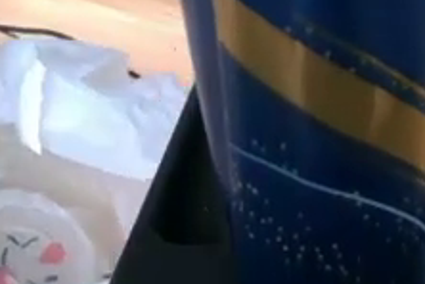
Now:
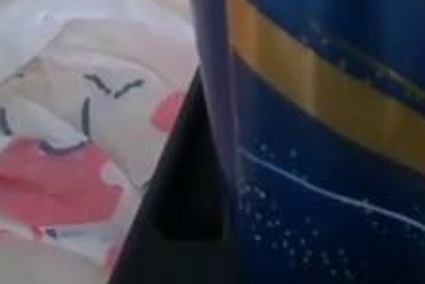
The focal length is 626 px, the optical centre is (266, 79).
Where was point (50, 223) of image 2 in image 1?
out of view
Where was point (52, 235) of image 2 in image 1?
out of view
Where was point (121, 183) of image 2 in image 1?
out of view
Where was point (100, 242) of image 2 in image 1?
out of view
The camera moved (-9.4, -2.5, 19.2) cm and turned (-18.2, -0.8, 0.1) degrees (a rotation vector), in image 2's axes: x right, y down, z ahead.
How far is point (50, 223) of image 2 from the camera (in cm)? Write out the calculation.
In image 1: out of view, so can't triangulate
Depth: about 14.1 cm
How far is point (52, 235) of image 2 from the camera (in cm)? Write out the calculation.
In image 1: out of view, so can't triangulate
Depth: about 13.9 cm
